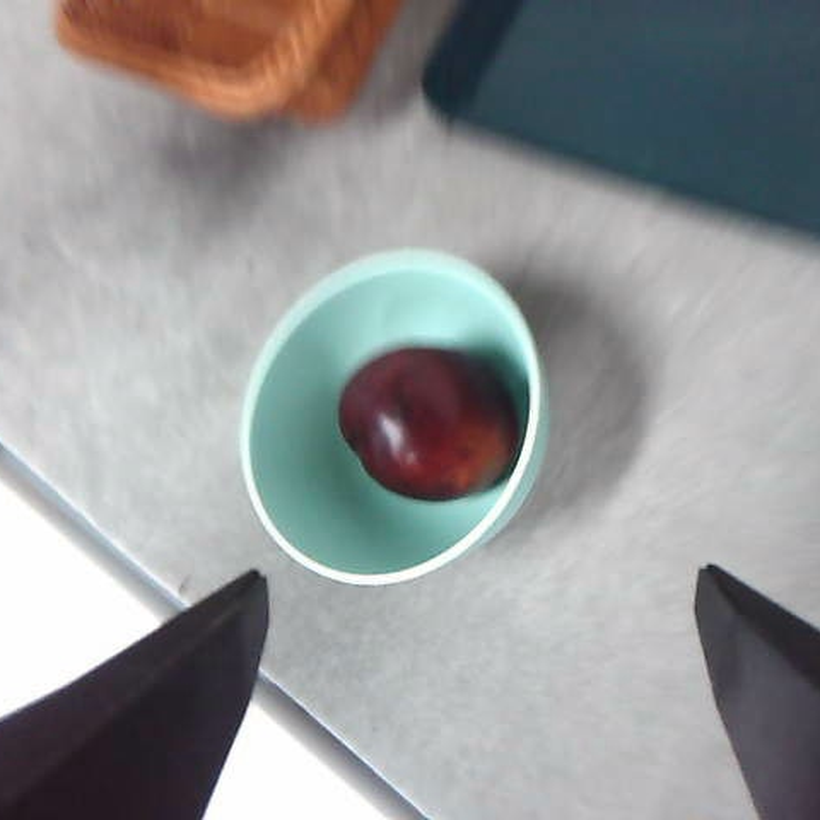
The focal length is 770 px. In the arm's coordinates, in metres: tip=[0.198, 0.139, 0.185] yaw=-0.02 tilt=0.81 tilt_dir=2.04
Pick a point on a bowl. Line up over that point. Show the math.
Bowl: pixel (306, 470)
Spot straight below the gripper: (694, 635)
Offset right in the picture ≈ -0.129 m
Offset up in the picture ≈ 0.058 m
Picture right, in the arm's axes = (cos(yaw), sin(yaw)) = (cos(-0.02), sin(-0.02)) = (1.000, -0.020)
Picture up, in the arm's axes = (-sin(yaw), cos(yaw)) = (0.020, 1.000)
Move = offset right × picture right + offset up × picture up = -0.129 × (1.000, -0.020) + 0.058 × (0.020, 1.000) = (-0.128, 0.061) m
New position = tip + move = (0.198, 0.139) + (-0.128, 0.061) = (0.070, 0.200) m
Length of the move = √((-0.128)² + 0.061²) = 0.142 m
Lined up before moving (within 0.02 m)? 0.142 ≥ 0.02, so no
